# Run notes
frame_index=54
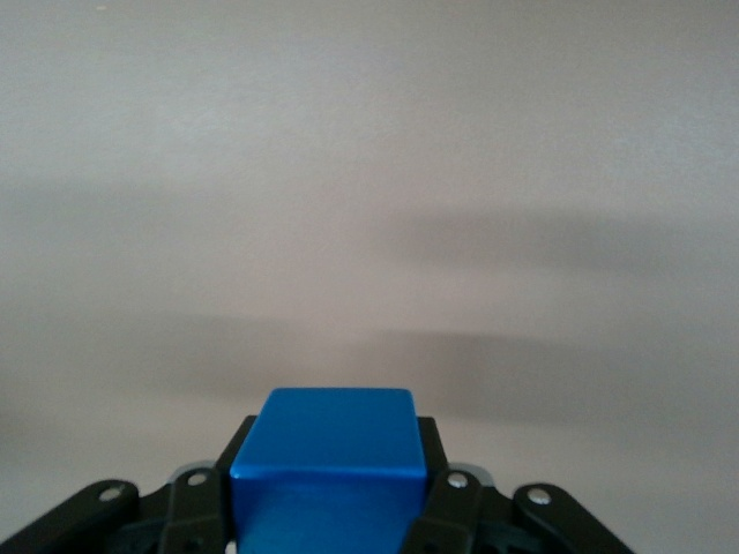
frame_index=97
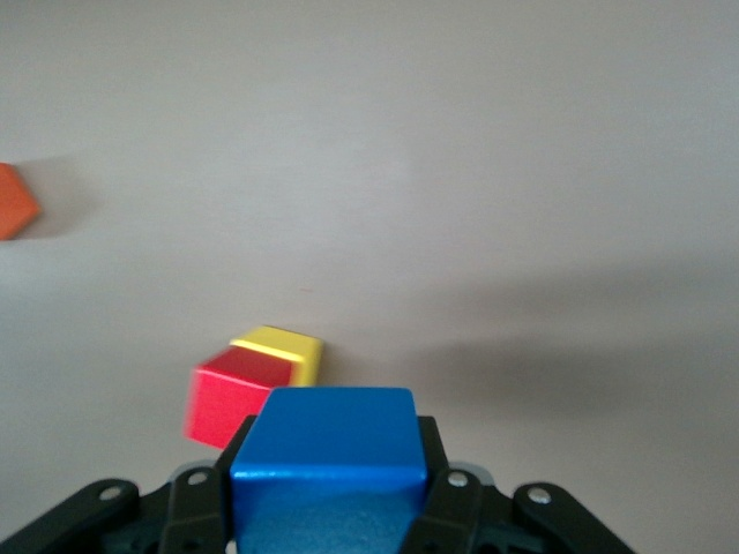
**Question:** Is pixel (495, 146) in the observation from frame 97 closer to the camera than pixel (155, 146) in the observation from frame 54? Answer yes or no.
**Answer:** No.

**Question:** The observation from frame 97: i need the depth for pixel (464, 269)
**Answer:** 0.331 metres.

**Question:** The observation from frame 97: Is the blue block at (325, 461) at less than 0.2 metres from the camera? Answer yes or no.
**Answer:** Yes.

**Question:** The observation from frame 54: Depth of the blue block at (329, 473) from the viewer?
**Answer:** 0.112 metres.

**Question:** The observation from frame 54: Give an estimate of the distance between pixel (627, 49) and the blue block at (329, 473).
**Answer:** 0.248 metres.

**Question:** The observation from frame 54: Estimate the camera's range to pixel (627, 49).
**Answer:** 0.228 metres.

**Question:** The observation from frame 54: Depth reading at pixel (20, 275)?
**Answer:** 0.282 metres.

